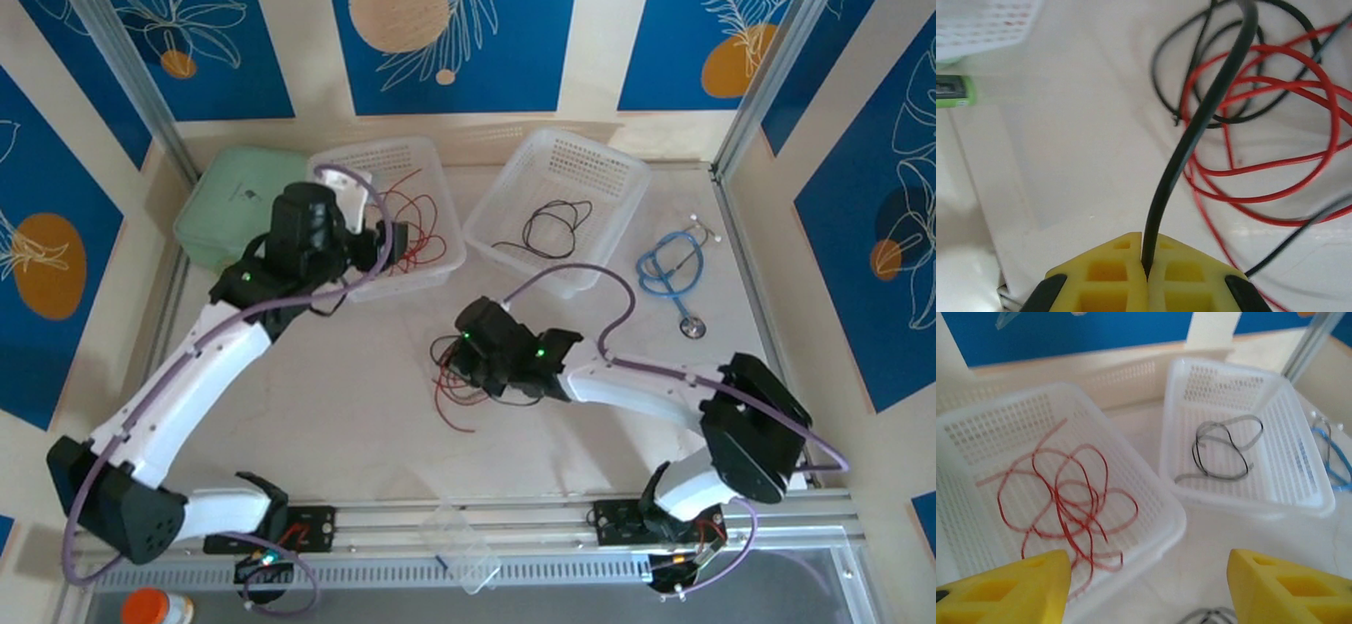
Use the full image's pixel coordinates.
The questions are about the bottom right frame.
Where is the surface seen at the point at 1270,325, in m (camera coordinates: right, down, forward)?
(0.303, -0.341, 0.609)

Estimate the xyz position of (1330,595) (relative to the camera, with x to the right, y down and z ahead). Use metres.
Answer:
(0.045, 0.031, 0.062)

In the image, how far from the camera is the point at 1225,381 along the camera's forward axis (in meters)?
0.589

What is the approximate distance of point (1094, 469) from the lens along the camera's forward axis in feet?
1.512

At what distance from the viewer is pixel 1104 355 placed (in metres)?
0.496

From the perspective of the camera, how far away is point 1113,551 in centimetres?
38.7

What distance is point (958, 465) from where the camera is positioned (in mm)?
406

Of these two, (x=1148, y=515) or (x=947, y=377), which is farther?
(x=947, y=377)

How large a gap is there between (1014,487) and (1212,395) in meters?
0.469

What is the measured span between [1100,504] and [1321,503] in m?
0.339

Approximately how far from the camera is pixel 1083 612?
0.820 feet

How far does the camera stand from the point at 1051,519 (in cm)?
40.2

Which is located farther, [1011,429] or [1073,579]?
[1011,429]

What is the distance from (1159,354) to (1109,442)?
0.850ft

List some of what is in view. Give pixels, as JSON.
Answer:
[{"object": "black cable", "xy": [1197, 452]}]

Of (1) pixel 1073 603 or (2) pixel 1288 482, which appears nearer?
(1) pixel 1073 603

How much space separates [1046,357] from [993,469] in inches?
8.54

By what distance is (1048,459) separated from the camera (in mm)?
468
